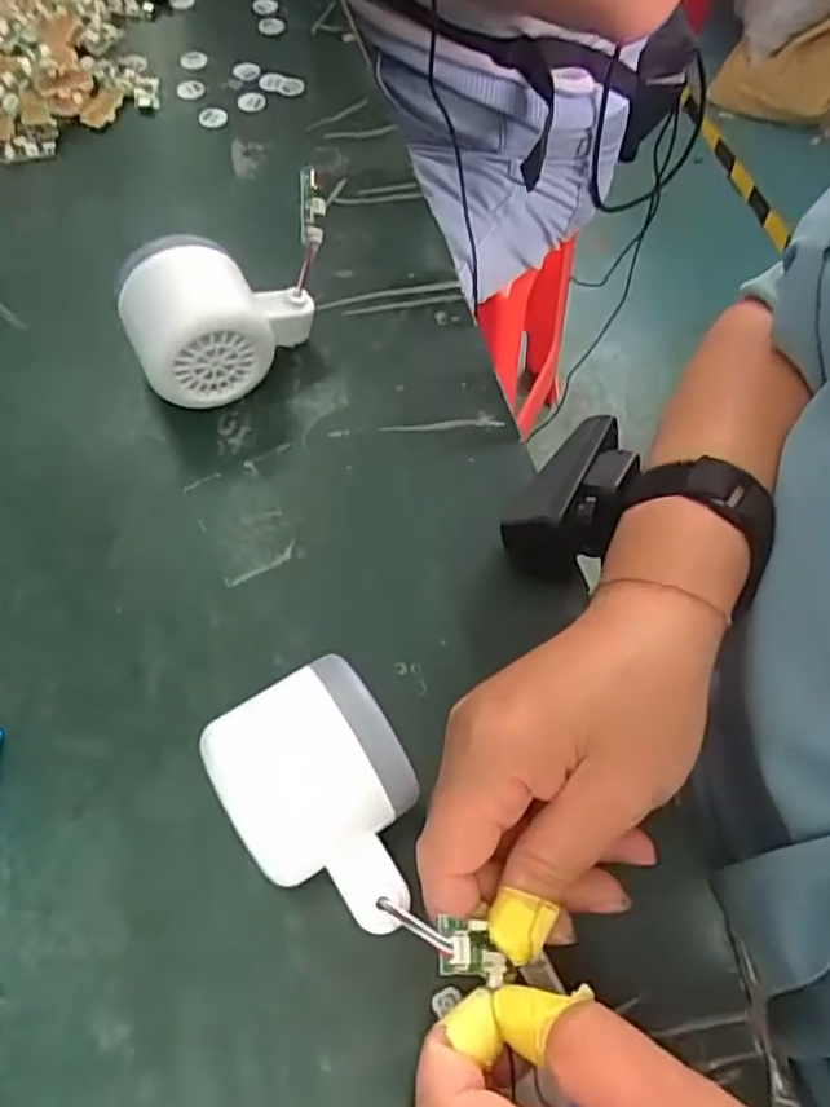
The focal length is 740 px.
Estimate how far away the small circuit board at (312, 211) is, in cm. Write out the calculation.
Edge pixels: (313, 166), (312, 245)
Physical size ~ 3.6 cm
Size in the image = sqrt((313 - 312)**2 + (245 - 166)**2) = 79 px
Distance = focal length * physical size / size in the image = 740 * 3.6 / 79 = 33.7 cm
